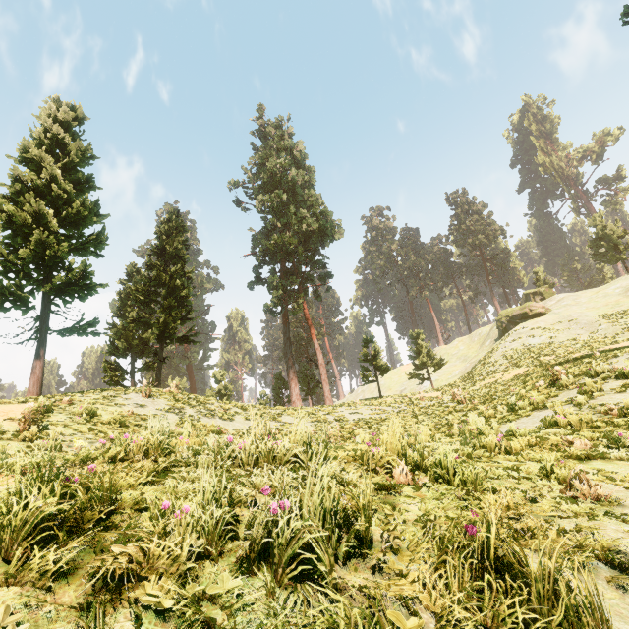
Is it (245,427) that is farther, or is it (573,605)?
(245,427)

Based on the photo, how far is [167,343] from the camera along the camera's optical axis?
918 inches

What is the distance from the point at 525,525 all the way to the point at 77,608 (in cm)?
258

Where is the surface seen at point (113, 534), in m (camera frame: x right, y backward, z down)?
(-1.09, -1.70, 1.19)

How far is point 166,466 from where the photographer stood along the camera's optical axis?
2.80 m

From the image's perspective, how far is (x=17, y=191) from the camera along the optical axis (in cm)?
1420

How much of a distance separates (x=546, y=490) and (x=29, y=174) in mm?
20982

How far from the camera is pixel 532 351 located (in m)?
27.3

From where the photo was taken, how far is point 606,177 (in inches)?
2714

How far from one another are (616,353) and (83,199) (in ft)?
82.7

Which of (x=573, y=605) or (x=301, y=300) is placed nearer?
(x=573, y=605)

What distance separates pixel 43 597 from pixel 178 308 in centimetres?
2561

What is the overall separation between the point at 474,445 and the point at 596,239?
55874mm

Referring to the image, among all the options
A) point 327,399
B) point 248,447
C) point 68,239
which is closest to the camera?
point 248,447

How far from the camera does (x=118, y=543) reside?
150 cm

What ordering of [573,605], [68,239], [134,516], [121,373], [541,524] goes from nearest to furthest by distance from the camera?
1. [573,605]
2. [134,516]
3. [541,524]
4. [68,239]
5. [121,373]

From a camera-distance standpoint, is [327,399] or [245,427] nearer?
[245,427]

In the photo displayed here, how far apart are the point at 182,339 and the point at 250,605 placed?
1004 inches

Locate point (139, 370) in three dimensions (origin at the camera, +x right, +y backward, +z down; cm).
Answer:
(-1605, -2878, 508)

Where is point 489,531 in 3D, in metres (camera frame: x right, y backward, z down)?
(0.89, -1.59, 1.10)

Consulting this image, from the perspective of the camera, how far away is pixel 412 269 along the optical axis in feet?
230

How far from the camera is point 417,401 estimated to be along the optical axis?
22312mm

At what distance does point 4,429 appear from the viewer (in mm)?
8266
